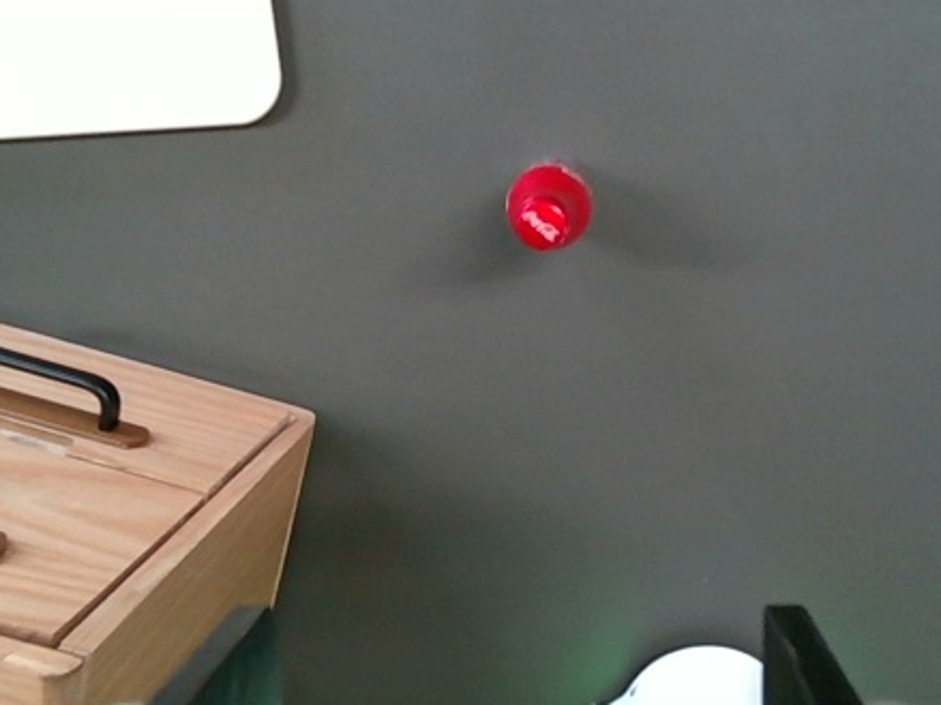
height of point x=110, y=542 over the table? 22.8 centimeters
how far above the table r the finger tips 47.9 centimeters
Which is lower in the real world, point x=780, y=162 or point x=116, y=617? point x=780, y=162
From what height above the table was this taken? 61.4 centimeters
